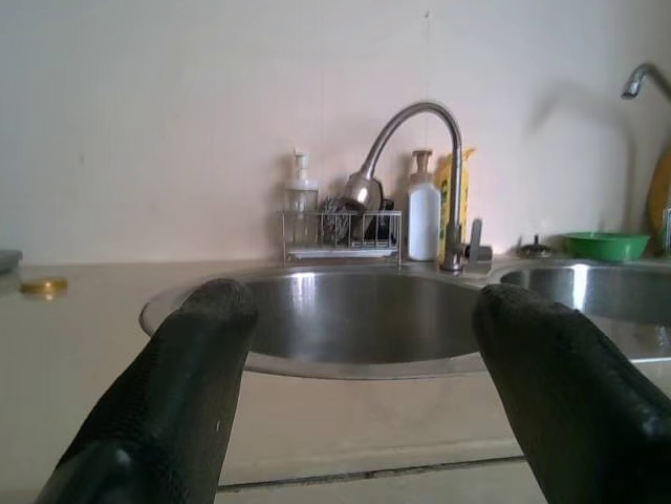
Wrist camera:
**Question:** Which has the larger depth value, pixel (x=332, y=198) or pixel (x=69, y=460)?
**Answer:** pixel (x=332, y=198)

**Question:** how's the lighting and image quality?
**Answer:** soft, somewhat dim light and a bit grainy

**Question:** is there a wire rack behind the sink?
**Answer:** yes, a small wire rack is sitting behind the sink.

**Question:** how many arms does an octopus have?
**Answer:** an octopus has eight arms.

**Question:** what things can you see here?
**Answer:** sinks, faucets, pump bottles, a wire rack, a green bowl, a gold lid and black gripper fingers

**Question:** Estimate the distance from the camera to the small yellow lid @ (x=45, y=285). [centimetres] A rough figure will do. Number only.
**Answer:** 52

